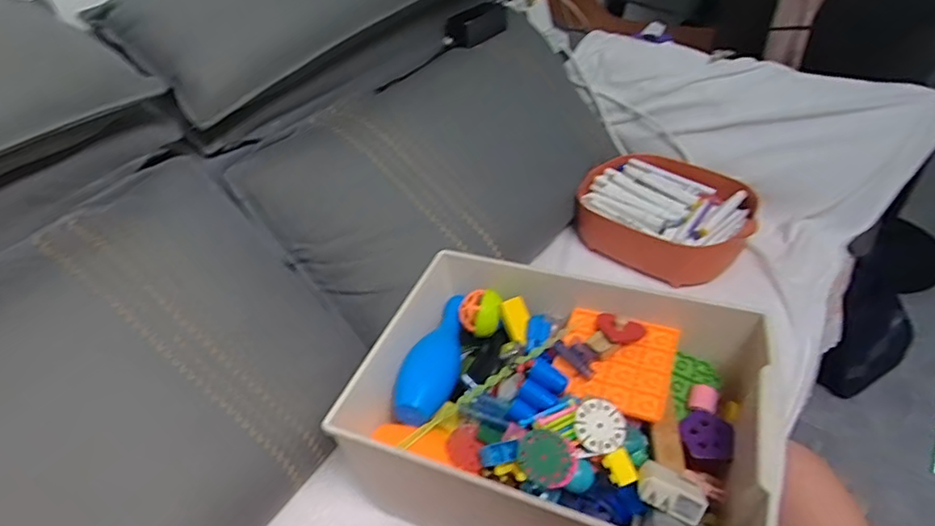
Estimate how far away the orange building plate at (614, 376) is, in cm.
63.8
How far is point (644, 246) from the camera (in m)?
0.91
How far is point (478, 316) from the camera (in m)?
0.69
